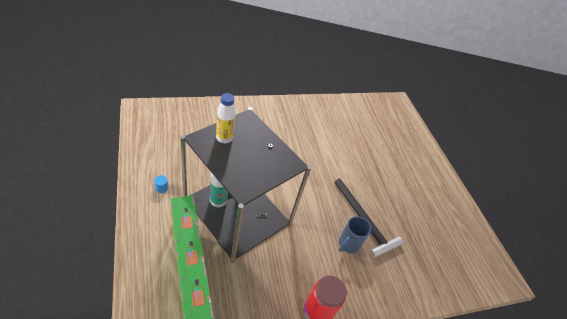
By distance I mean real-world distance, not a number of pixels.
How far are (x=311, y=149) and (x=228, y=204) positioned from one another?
1.261 ft

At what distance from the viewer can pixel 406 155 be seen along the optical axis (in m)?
1.452

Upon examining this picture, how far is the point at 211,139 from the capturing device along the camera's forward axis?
979 mm

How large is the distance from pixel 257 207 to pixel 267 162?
0.265 metres

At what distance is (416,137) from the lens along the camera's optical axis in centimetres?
152.9

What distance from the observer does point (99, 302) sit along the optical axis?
176.5 centimetres

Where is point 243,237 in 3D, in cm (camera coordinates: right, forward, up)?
(-11.4, 111.1, -22.0)

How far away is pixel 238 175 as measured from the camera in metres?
0.919

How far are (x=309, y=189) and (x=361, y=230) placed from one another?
0.220m

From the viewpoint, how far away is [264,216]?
116.7 centimetres

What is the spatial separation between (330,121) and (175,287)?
32.58 inches

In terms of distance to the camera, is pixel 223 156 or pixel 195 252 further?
pixel 223 156

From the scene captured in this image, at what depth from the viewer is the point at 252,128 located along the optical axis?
103.0cm

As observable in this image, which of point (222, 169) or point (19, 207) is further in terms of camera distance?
point (19, 207)

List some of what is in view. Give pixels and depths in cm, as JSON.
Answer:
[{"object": "mug", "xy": [351, 239], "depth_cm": 109.2}, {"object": "bottle", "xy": [226, 119], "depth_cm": 91.7}, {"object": "cylinder", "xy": [161, 184], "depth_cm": 114.1}, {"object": "jar", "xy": [325, 299], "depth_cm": 88.7}]

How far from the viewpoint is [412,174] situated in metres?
1.394

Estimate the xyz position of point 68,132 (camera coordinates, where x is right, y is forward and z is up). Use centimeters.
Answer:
(-130.3, 236.4, 16.3)

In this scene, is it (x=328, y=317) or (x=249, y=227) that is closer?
(x=328, y=317)
